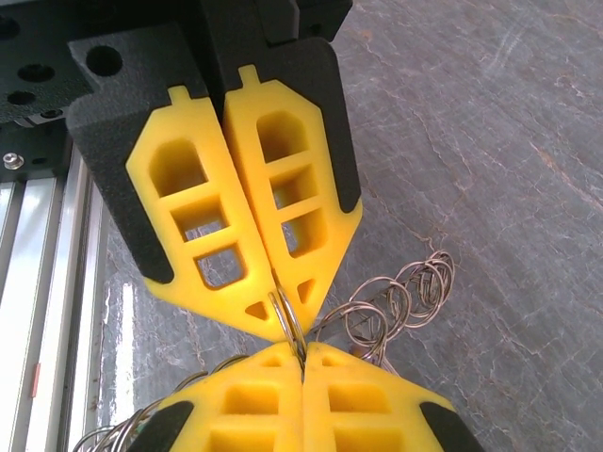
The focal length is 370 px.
How far is the surface at column 30, row 373 to the surface at column 249, row 370?
Answer: Around 0.223 m, point to point.
Determine the distance from the surface at column 109, row 189 to the surface at column 464, row 265.
Answer: It's about 0.268 m.
Nearer to camera: the surface at column 547, row 163, or the surface at column 251, row 167?
Answer: The closer one is the surface at column 251, row 167.
Does the gap between the lens and the surface at column 249, row 370 exceed 0.03 m? Write 1 for yes and 0 for no.
Answer: 1
The surface at column 445, row 234 is how far from the camera?
Answer: 0.296 m from the camera.
